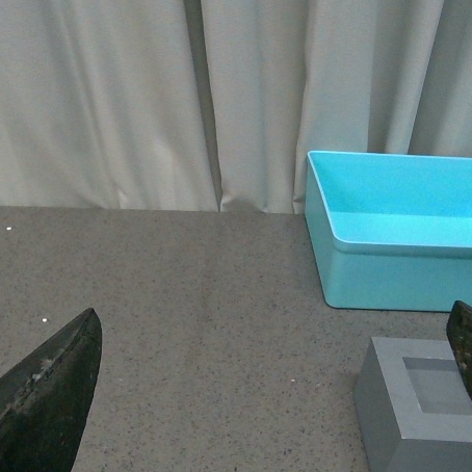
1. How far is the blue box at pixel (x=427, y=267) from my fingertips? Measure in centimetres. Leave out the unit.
39.0
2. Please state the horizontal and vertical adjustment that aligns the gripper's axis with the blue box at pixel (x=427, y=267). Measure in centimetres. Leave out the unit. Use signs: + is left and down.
-19.9, +17.4
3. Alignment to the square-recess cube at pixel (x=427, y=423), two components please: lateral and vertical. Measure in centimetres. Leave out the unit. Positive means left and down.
-12.5, +18.1
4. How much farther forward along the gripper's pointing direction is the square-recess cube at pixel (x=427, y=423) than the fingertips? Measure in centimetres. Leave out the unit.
10.3
